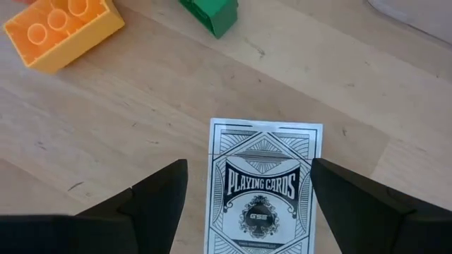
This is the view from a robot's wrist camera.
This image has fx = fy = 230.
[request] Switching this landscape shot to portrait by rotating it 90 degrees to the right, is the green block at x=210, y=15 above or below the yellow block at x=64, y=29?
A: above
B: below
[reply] B: below
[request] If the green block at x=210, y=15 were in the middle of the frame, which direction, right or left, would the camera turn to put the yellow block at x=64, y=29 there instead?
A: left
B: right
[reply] A: left
